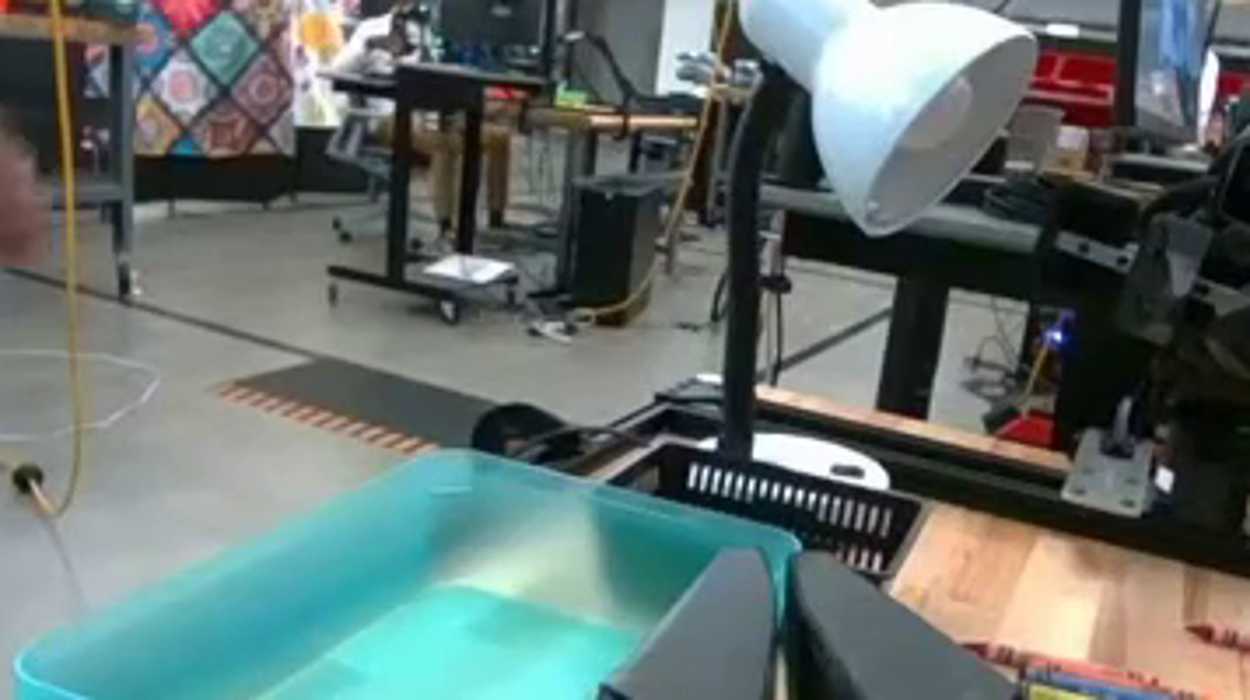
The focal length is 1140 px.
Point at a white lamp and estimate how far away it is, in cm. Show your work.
Pixel: (915, 71)
Endpoints: (810, 106), (982, 11)
Size in the image = √((982 - 810)² + (106 - 11)²) = 196 px
Actual size ≈ 9.7 cm
Distance = focal length · actual size / size in the image = 1140 · 9.7 / 196 = 56.4 cm
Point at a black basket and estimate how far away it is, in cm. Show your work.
Pixel: (852, 519)
Endpoints: (627, 472), (909, 542)
Size in the image = √((909 - 627)² + (542 - 472)²) = 291 px
Actual size ≈ 15.6 cm
Distance = focal length · actual size / size in the image = 1140 · 15.6 / 291 = 61.1 cm
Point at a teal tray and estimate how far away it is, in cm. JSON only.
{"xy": [330, 687], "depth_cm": 45.8}
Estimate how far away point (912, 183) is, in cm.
60.6
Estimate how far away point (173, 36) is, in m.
5.65
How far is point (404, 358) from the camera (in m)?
3.90
